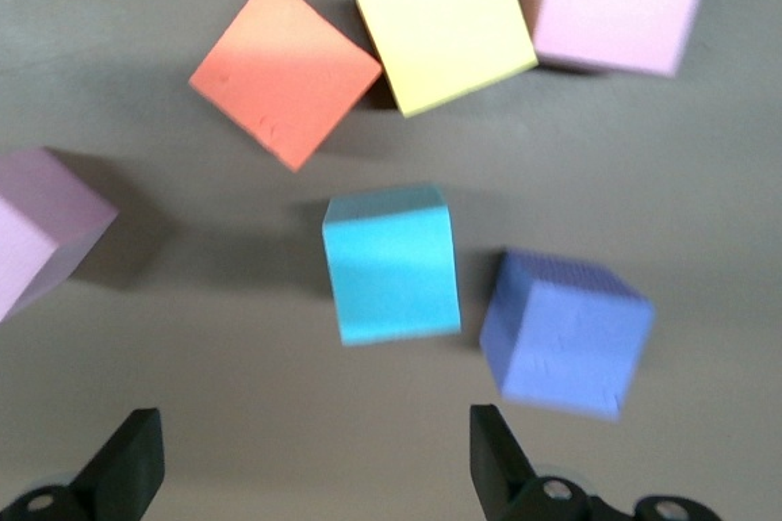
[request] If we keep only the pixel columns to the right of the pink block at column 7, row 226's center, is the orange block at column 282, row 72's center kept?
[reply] yes
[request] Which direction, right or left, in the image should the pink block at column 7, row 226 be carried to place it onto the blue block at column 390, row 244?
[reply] right
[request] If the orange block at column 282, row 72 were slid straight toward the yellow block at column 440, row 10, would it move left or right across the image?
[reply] right
